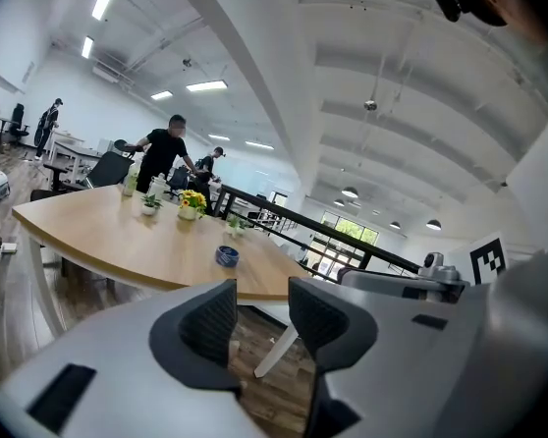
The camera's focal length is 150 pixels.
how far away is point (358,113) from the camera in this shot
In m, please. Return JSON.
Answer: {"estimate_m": 2.620}
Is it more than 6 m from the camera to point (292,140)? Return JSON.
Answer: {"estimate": false}
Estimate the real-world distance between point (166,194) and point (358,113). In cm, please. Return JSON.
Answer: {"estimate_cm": 539.4}
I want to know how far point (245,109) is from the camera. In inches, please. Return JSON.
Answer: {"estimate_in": 140.1}
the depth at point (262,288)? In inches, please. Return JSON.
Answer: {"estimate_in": 18.7}
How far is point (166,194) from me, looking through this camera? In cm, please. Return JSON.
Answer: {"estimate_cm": 363.3}
